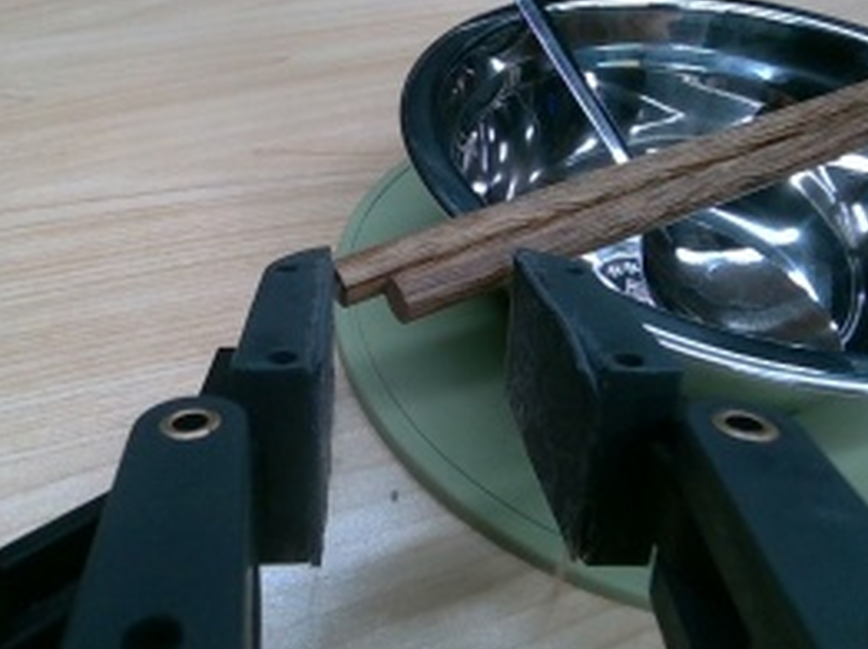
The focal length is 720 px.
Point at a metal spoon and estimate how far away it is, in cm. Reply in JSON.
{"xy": [730, 286], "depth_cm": 16.5}
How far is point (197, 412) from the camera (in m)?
0.072
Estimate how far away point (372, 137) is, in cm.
23.5
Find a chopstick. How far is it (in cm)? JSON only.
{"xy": [435, 266], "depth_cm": 10.1}
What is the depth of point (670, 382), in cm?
7.1
